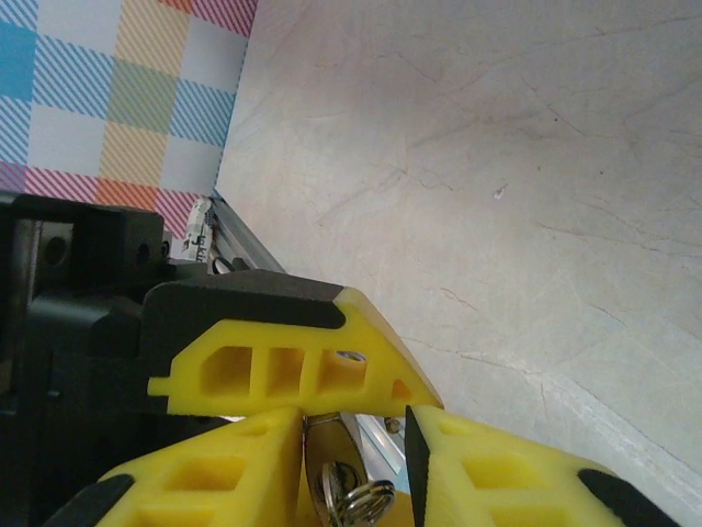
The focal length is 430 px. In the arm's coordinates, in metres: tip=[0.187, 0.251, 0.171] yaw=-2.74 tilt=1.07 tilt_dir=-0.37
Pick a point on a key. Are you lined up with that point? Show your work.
Key: pixel (327, 441)
Spot straight below the gripper: (352, 427)
Offset right in the image: about -0.003 m
Offset up in the image: about -0.003 m
Image right, in the arm's axes = (cos(yaw), sin(yaw)) = (cos(-2.74), sin(-2.74)) = (-0.920, -0.391)
Image up, in the arm's axes = (-sin(yaw), cos(yaw)) = (0.391, -0.920)
Move = offset right * image right + offset up * image up = -0.003 * (-0.920, -0.391) + (-0.003) * (0.391, -0.920) = (0.002, 0.004) m
Goal = tip + move = (0.187, 0.251) + (0.002, 0.004) = (0.189, 0.255) m
Distance to move = sqrt(0.002^2 + 0.004^2) = 0.004 m
Lined up (within 0.02 m)? 0.004 < 0.02, so yes
